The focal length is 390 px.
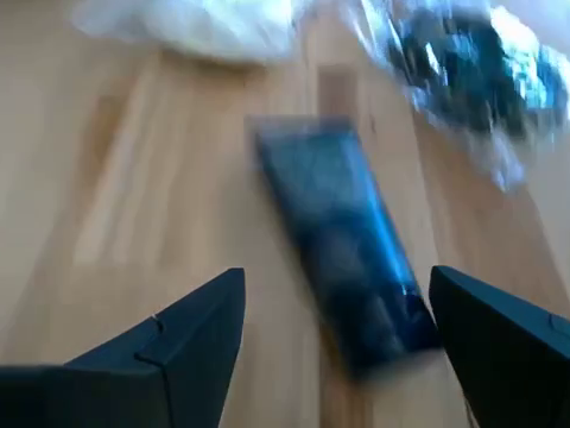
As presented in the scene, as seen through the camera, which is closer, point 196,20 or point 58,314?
point 58,314

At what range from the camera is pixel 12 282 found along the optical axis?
13.5 cm

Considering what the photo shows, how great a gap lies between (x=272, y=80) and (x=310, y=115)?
31mm

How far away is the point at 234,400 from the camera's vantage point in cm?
11.4

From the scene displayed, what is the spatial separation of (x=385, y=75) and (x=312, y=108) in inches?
1.77

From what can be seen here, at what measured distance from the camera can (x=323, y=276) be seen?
11.5cm

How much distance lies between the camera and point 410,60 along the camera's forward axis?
0.19 m

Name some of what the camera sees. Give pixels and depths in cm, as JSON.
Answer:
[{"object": "white soft packet", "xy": [188, 24], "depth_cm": 18.0}, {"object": "dark navy tube", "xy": [344, 243], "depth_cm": 11.8}]

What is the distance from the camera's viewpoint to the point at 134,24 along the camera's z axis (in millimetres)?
209

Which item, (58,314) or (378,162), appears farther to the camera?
(378,162)

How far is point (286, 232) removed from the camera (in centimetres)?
14.0

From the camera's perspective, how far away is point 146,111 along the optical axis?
179mm

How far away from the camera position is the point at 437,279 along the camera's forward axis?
99mm

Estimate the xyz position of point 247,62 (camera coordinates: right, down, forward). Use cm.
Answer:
(-1.8, -7.3, 18.7)

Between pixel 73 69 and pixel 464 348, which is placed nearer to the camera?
pixel 464 348

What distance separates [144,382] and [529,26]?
0.27m

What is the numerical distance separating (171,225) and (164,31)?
3.96 inches

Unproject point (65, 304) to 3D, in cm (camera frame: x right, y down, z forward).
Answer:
(-7.2, 3.0, 13.0)
